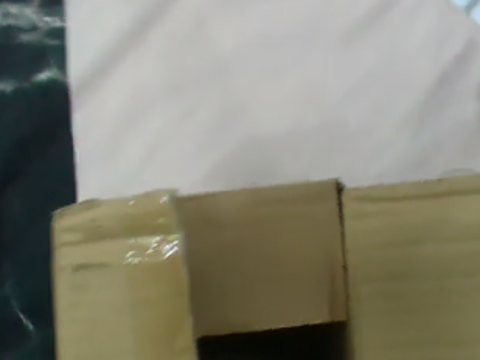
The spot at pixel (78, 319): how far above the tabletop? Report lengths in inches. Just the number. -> 5.8
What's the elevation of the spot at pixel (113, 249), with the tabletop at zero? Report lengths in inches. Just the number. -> 6.1
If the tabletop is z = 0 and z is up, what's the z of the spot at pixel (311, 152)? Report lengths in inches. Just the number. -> 0.0
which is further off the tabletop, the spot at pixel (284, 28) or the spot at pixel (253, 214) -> spot at pixel (253, 214)
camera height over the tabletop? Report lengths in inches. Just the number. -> 16.1
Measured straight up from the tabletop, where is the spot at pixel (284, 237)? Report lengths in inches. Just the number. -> 5.4
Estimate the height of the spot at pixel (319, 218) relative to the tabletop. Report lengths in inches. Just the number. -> 5.4
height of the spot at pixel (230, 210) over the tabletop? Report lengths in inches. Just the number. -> 5.4
